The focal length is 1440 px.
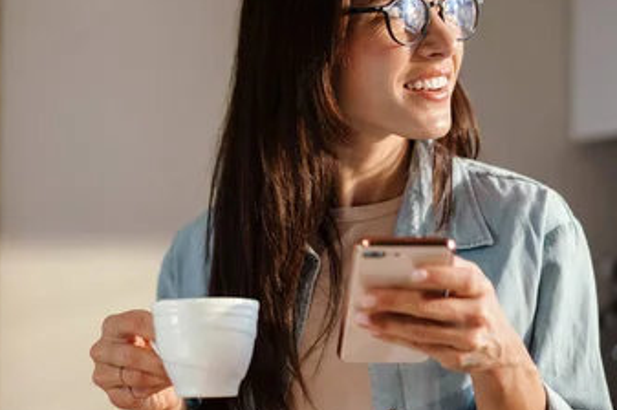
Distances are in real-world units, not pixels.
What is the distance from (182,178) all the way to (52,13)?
0.42 metres

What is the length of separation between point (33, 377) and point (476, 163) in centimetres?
146

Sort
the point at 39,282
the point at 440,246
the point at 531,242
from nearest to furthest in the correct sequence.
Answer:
the point at 440,246 → the point at 531,242 → the point at 39,282

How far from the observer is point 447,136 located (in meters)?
1.67

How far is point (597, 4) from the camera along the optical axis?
3.18 metres

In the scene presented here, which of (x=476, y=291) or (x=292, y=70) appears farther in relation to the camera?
(x=292, y=70)

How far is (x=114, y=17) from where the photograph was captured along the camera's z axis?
9.61 ft

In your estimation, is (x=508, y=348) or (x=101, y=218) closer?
(x=508, y=348)

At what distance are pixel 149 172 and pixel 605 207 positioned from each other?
1.08m

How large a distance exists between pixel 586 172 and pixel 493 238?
1.83m

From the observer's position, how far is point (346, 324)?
1218 millimetres

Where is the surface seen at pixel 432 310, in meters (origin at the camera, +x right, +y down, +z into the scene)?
(0.10, 0.09, 1.19)

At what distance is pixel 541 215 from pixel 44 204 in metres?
1.54

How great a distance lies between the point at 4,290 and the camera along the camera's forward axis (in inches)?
112

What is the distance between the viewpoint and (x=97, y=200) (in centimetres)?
291

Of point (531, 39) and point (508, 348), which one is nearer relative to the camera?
point (508, 348)

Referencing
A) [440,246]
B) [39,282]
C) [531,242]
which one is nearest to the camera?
[440,246]

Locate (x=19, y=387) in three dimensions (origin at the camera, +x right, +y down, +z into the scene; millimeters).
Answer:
(-577, 363, 2844)

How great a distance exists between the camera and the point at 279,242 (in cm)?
160

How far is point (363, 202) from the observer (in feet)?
5.47

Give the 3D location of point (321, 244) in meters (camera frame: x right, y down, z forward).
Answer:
(0.01, 0.04, 1.64)

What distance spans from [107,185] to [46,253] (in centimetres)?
18

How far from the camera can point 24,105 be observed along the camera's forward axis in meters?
2.86
